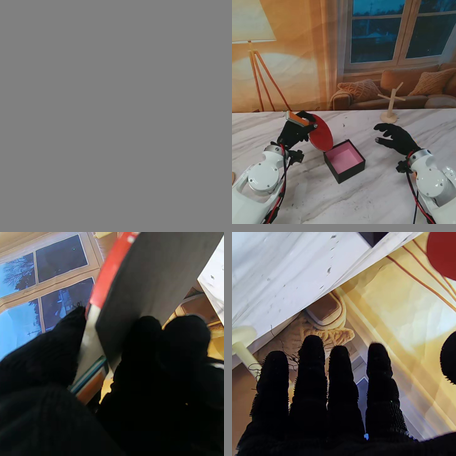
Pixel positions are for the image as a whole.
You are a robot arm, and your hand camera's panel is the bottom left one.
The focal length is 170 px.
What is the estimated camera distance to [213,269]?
34.7 cm

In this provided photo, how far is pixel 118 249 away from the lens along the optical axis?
6.8 centimetres

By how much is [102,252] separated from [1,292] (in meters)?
0.460

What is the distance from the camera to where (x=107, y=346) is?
0.089 meters

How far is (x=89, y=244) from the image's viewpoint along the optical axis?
0.707m

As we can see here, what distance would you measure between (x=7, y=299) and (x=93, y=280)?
0.372 meters

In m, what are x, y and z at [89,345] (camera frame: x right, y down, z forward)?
(-0.010, 0.001, 0.077)

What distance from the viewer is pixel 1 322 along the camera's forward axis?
631 mm

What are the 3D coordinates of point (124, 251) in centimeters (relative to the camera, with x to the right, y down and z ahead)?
(0.5, -3.6, 6.7)

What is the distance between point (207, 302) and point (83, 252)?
1.665 feet

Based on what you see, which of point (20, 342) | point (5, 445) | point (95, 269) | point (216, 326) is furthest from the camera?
point (95, 269)

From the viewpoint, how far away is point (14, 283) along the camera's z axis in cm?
70.4

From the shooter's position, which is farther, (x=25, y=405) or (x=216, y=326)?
(x=216, y=326)

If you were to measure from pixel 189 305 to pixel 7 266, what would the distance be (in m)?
0.792

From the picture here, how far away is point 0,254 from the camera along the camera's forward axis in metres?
0.810

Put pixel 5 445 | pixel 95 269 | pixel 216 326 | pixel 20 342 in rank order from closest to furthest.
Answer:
1. pixel 5 445
2. pixel 216 326
3. pixel 20 342
4. pixel 95 269

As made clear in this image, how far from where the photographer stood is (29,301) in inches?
25.46

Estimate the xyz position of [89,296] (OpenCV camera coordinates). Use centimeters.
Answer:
(-8.1, -16.8, 59.6)

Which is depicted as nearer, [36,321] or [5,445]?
[5,445]

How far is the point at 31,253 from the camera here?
30.18 inches

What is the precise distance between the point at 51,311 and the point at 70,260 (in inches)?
9.91

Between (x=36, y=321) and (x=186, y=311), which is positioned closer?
(x=186, y=311)

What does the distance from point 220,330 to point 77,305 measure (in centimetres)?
43.1
